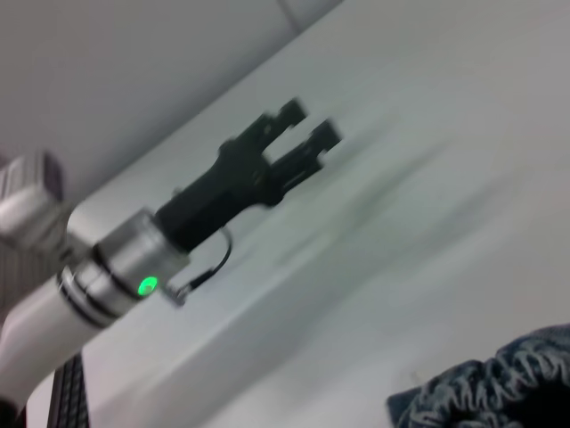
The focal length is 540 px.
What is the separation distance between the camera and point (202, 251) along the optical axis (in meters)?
0.529

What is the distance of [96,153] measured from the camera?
2.369 feet

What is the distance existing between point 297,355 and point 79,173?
0.466 metres

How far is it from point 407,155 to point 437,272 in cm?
12.6

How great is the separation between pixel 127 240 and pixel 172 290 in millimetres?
202

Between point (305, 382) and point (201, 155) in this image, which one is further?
point (201, 155)

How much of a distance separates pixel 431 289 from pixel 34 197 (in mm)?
268

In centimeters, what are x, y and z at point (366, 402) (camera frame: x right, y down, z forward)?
(4.9, 12.1, 35.2)

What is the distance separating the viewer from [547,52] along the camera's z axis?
1.508ft

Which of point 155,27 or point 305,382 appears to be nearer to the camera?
point 305,382

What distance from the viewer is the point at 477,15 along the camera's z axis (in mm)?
535

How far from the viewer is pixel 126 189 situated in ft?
2.216

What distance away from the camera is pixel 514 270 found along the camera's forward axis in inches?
14.03

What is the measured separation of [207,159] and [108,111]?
16.9 centimetres

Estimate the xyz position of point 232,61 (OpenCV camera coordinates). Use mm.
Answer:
(-78, -204, 717)

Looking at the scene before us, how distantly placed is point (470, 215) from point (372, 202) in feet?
0.280

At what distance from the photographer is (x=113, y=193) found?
684mm

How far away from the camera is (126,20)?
64.0 cm

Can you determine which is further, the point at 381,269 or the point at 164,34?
the point at 164,34

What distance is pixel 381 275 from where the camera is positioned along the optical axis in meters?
0.406

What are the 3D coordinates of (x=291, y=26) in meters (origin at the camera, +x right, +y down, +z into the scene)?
(0.001, -0.251, 0.720)
